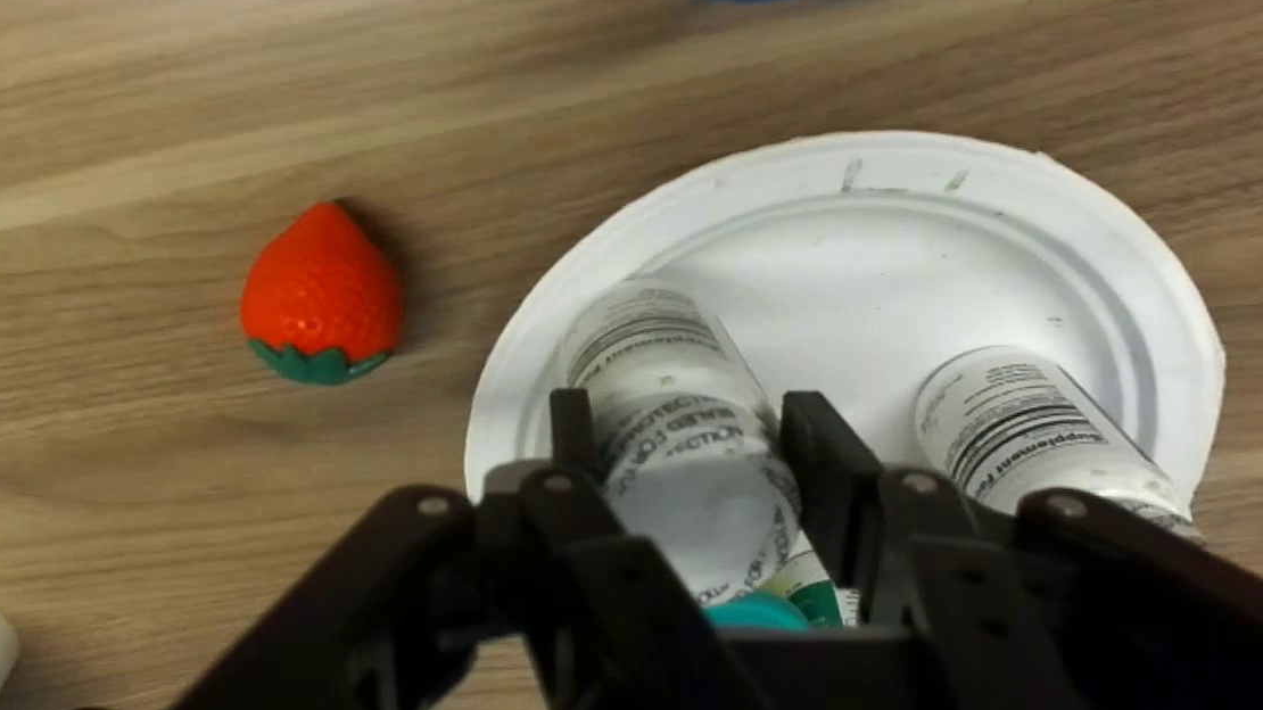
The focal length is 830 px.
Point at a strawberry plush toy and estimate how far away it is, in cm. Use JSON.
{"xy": [324, 290], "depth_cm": 21.2}
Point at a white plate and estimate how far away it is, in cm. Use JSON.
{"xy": [898, 158], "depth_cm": 20.5}
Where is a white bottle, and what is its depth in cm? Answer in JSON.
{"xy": [654, 343], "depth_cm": 18.4}
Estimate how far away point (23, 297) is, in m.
0.261
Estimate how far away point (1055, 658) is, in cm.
8.4
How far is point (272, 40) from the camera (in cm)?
22.1
